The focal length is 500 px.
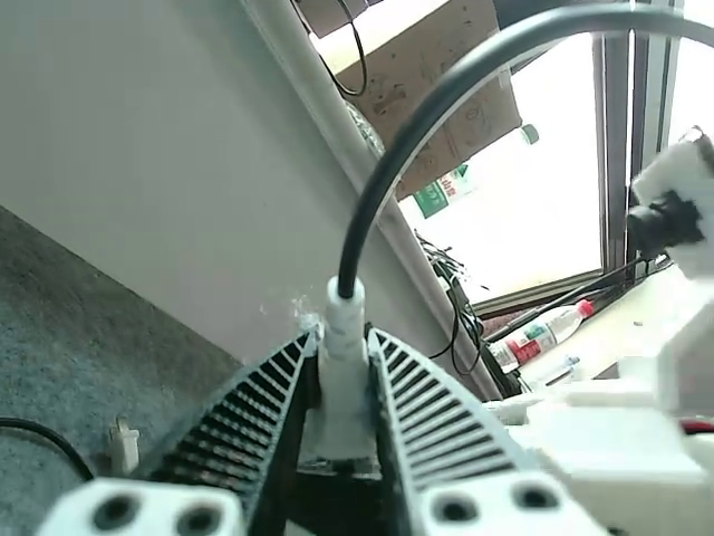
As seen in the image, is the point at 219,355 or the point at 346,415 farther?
the point at 219,355

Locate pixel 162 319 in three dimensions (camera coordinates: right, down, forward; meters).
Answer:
(-0.205, 0.053, 0.533)

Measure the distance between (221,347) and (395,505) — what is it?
0.53 meters

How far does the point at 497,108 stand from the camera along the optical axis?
1.761ft

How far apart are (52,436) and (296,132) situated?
0.921 ft

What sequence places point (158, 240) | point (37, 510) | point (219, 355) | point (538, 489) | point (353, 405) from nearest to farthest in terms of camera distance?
point (538, 489)
point (353, 405)
point (37, 510)
point (158, 240)
point (219, 355)

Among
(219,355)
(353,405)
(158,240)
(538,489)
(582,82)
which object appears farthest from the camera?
(582,82)

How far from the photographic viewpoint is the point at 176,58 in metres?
0.36

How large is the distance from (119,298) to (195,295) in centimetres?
6.9

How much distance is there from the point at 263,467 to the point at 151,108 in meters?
0.36

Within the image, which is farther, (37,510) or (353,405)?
(37,510)

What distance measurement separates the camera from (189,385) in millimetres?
497

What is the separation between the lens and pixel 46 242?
1.424ft

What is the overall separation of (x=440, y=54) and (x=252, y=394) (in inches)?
17.87

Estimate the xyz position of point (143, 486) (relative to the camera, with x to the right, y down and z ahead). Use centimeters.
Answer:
(-3.2, 3.2, 7.5)

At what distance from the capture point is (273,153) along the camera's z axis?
431 millimetres

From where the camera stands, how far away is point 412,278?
0.58 m

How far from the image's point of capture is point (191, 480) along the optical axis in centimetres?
8.1

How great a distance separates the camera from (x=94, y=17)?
0.33m

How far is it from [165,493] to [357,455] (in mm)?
60

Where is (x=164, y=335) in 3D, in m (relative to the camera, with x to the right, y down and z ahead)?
(-0.197, 0.067, 0.518)

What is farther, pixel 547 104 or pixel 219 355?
pixel 547 104

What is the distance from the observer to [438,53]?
480 mm
